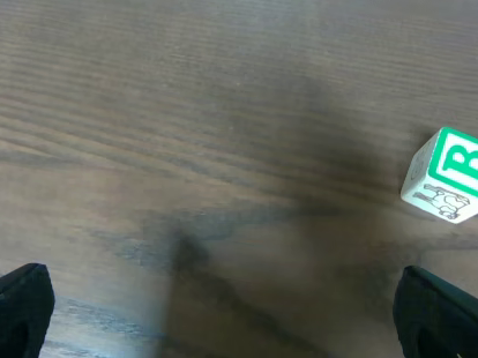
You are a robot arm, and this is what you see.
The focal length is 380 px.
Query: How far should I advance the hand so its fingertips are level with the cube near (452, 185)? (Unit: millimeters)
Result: ~69 millimeters
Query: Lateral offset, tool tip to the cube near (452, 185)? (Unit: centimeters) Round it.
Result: 10 centimeters right
